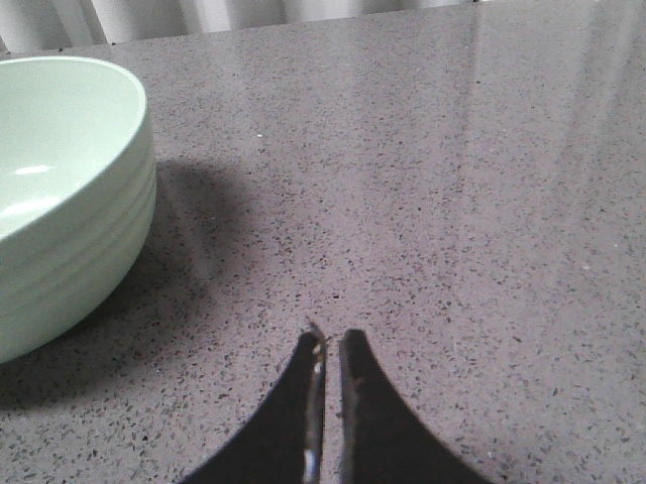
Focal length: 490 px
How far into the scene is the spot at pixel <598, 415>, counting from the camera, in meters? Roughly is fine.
Around 0.20 meters.
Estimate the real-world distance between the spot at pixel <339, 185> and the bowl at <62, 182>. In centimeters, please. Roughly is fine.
Around 18 centimeters.
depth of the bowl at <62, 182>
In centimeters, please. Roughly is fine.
Around 32 centimeters.
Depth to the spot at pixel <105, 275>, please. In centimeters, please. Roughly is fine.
Around 22 centimeters.
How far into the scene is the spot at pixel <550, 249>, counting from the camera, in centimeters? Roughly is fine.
Around 27 centimeters.
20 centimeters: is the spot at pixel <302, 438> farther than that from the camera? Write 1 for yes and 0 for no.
0
